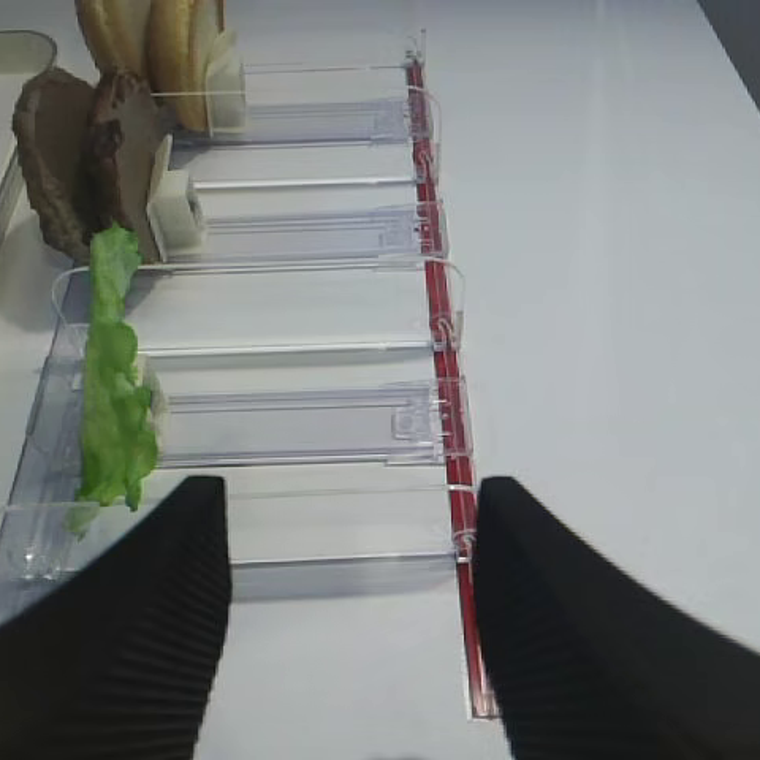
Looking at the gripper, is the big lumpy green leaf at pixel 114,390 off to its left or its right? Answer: Left.
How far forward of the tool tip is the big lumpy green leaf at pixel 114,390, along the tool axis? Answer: About 11.5 cm.
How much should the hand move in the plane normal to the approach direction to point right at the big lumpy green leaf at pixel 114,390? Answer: Left: 7.4 cm, then down: 3.0 cm.
